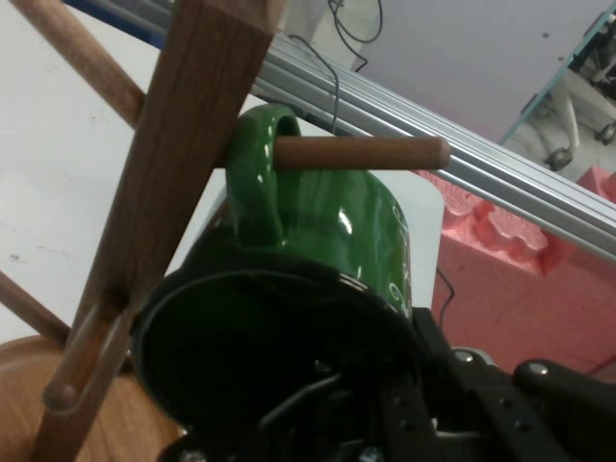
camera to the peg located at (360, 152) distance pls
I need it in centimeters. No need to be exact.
15 centimeters, roughly.
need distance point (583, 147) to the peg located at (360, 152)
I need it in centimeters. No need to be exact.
I'd say 226 centimeters.
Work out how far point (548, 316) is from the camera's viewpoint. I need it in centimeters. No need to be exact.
107 centimeters from the camera.
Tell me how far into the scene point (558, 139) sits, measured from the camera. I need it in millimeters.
Maybe 2087 millimeters.
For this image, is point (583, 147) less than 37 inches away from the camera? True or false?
False.
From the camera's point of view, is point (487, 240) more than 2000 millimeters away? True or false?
False.
